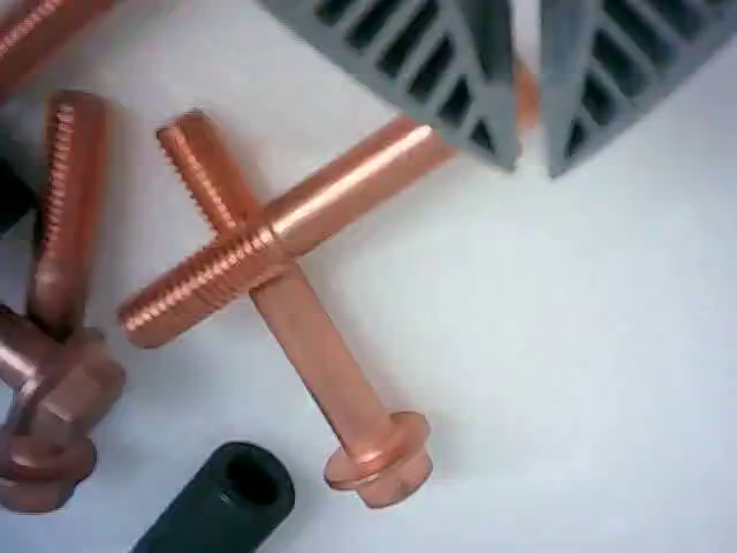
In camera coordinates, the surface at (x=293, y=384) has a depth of 17.2 centimetres.
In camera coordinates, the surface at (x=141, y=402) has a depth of 17.2 centimetres.
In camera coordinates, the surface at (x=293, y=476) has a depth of 16.4 centimetres.
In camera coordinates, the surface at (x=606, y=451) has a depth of 16.2 centimetres.
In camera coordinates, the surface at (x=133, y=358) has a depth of 17.6 centimetres.
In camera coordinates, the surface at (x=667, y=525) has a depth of 15.4 centimetres.
